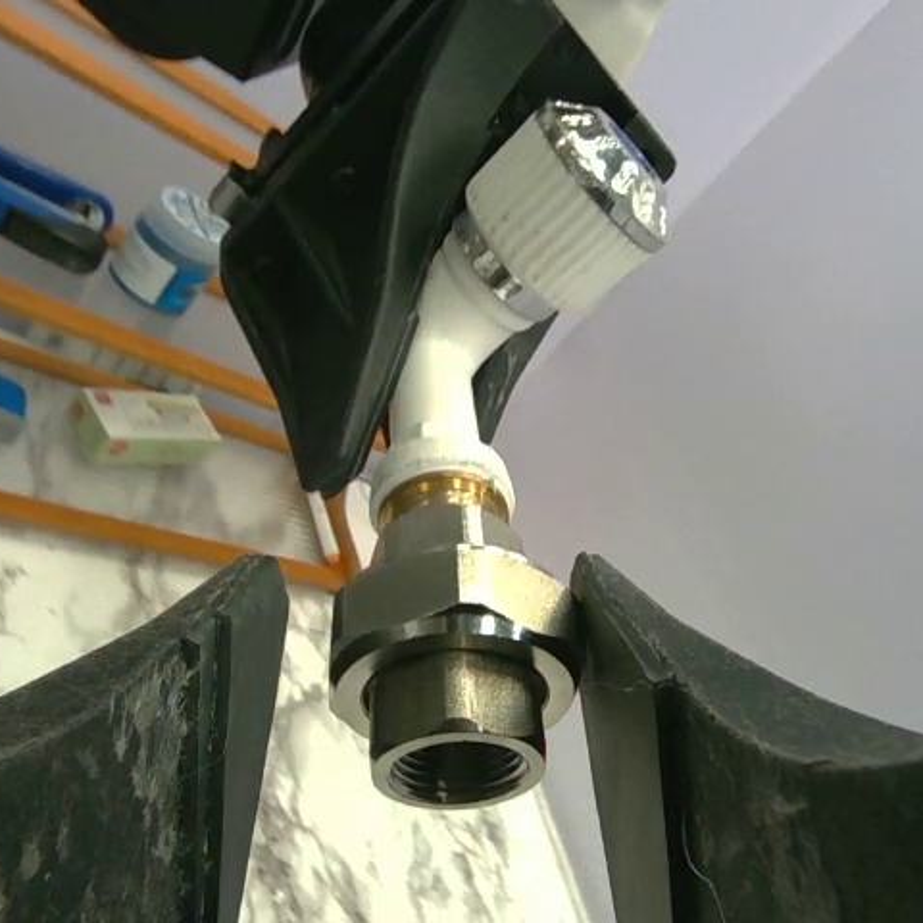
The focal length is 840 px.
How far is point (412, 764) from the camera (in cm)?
12.4
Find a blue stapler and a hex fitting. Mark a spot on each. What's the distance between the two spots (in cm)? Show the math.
Blue stapler: at (20, 197), depth ≈ 53.3 cm
Hex fitting: at (456, 645), depth ≈ 11.8 cm
Offset in the image plane ≈ 34.3 cm
Depth offset = 53.3 - 11.8 = 41.5 cm
Straight-line distance = sqrt(offset in the image plane^2 + depth offset^2) = sqrt(34.3^2 + 41.5^2) = 53.8 cm
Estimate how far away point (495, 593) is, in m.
0.121
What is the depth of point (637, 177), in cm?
16.1
